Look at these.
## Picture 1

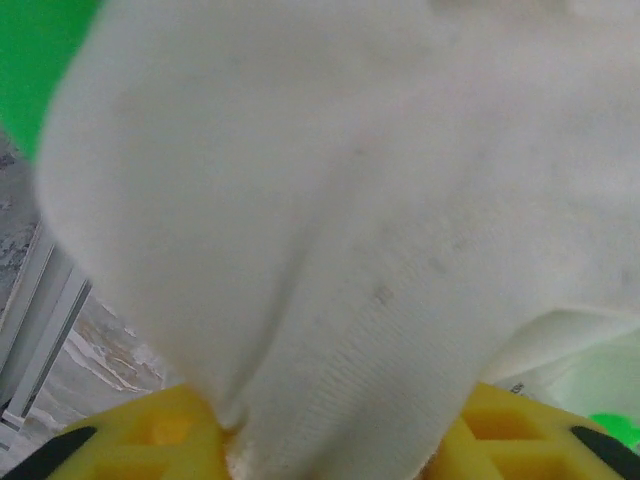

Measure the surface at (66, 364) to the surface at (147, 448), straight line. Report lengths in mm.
203 mm

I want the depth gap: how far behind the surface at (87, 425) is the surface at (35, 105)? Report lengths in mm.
65 mm

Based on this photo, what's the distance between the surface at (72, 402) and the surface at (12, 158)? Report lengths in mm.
147 mm

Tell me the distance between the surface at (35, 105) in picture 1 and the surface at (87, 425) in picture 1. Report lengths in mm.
115 mm

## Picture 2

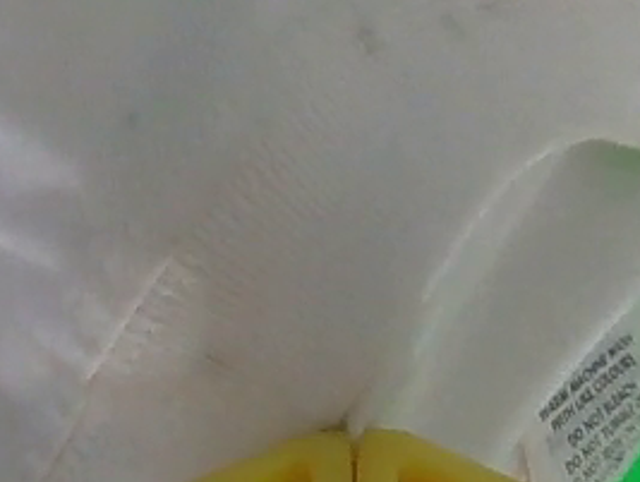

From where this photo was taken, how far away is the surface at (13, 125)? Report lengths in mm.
103 mm

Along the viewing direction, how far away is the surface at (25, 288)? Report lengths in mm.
104 mm

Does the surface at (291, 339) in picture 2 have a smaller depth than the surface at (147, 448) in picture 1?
no

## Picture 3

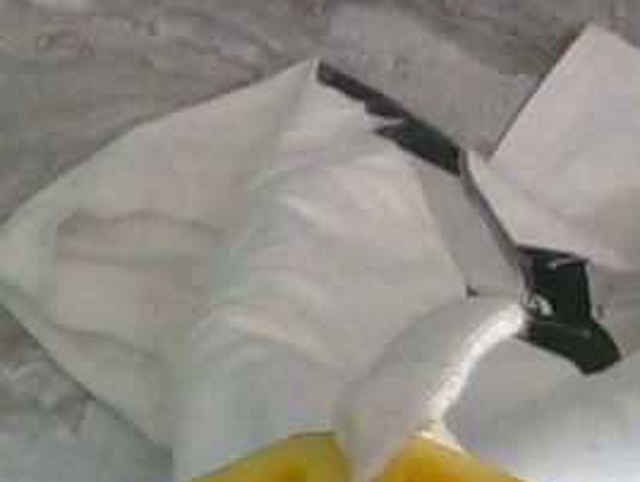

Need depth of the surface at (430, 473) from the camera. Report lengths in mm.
84 mm

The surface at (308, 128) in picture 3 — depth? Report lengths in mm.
407 mm

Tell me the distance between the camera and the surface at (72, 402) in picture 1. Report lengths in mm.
233 mm

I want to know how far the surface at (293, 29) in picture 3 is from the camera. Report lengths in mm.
463 mm

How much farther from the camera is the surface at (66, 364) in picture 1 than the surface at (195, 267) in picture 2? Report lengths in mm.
117 mm

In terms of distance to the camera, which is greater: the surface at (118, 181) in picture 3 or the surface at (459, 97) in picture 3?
the surface at (459, 97) in picture 3

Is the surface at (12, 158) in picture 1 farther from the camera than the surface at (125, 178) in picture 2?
yes

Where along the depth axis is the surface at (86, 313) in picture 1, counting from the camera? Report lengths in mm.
202 mm

